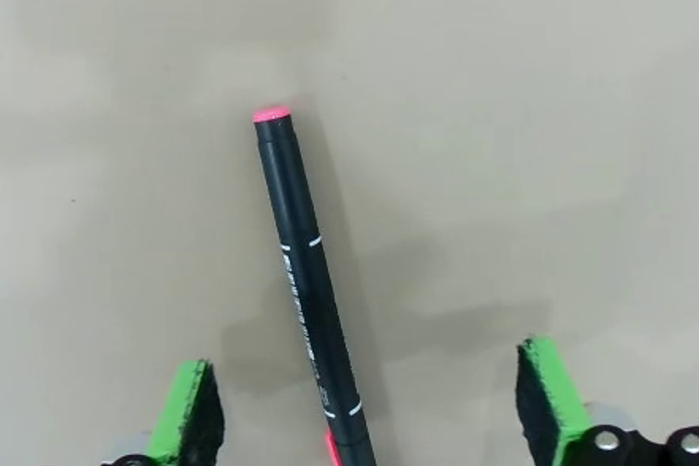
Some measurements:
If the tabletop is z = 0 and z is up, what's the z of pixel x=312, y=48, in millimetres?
0
